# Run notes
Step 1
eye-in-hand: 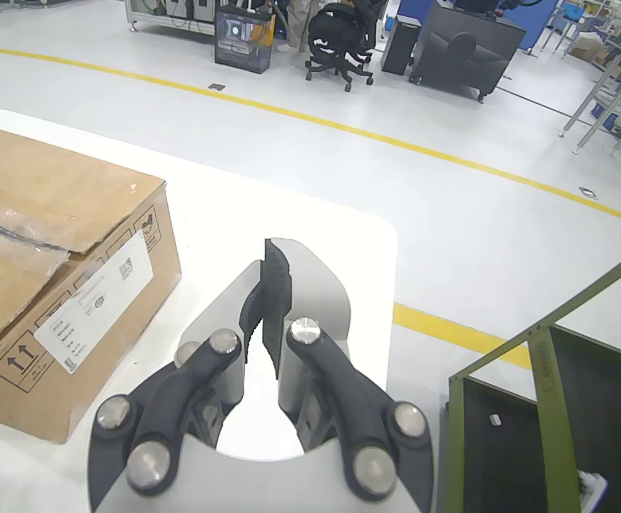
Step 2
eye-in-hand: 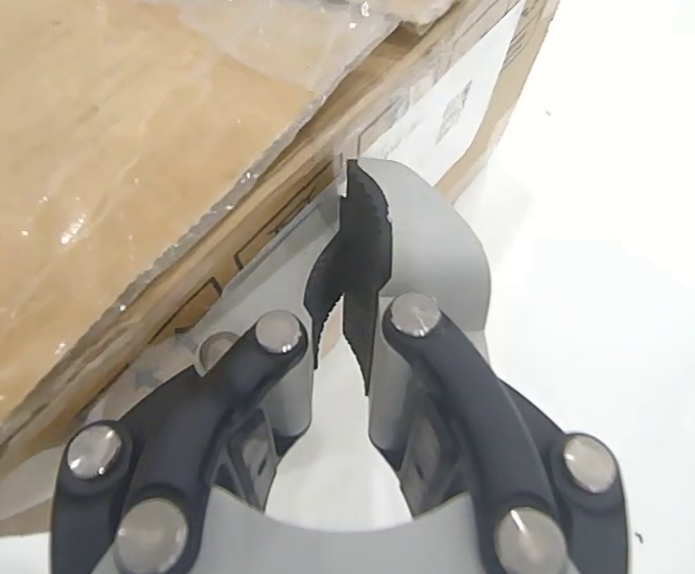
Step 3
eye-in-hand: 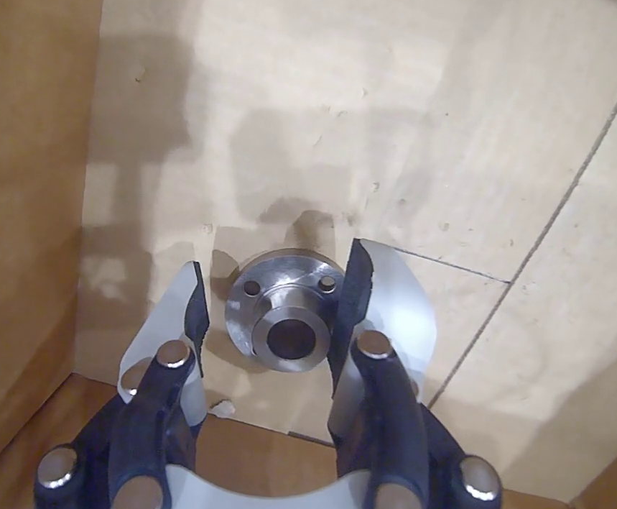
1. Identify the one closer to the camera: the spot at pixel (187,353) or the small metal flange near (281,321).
Looking at the spot at pixel (187,353) and the small metal flange near (281,321), what sits nearer the lens is the spot at pixel (187,353).
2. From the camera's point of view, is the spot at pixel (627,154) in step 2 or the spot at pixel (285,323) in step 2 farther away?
Looking at the spot at pixel (285,323) in step 2 and the spot at pixel (627,154) in step 2, the one further back is the spot at pixel (627,154) in step 2.
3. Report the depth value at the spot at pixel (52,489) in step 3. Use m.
From the lens, the spot at pixel (52,489) in step 3 is about 0.06 m away.
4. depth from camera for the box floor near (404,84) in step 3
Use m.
In camera coordinates, the box floor near (404,84) in step 3 has a depth of 0.12 m.
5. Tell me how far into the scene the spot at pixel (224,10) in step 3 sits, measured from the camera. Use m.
In camera coordinates, the spot at pixel (224,10) in step 3 has a depth of 0.11 m.
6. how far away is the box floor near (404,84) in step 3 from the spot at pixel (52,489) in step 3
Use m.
The estimated distance from the box floor near (404,84) in step 3 to the spot at pixel (52,489) in step 3 is 0.14 m.
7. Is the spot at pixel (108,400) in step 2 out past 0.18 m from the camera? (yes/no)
no
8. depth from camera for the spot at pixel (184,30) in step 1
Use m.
Seen from the camera, the spot at pixel (184,30) in step 1 lies at a depth of 3.09 m.
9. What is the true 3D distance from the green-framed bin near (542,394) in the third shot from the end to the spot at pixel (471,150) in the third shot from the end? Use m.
As the crow flies, the green-framed bin near (542,394) in the third shot from the end to the spot at pixel (471,150) in the third shot from the end is 2.16 m.
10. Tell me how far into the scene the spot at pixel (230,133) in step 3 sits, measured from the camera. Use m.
From the lens, the spot at pixel (230,133) in step 3 is about 0.12 m away.
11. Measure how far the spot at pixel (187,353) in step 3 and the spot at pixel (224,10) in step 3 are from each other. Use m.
The 3D distance between the spot at pixel (187,353) in step 3 and the spot at pixel (224,10) in step 3 comes to 0.11 m.
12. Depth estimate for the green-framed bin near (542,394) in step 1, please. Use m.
The depth of the green-framed bin near (542,394) in step 1 is 0.63 m.
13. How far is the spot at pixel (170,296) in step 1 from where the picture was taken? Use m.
Along the camera's viewing axis, the spot at pixel (170,296) in step 1 is 0.39 m out.
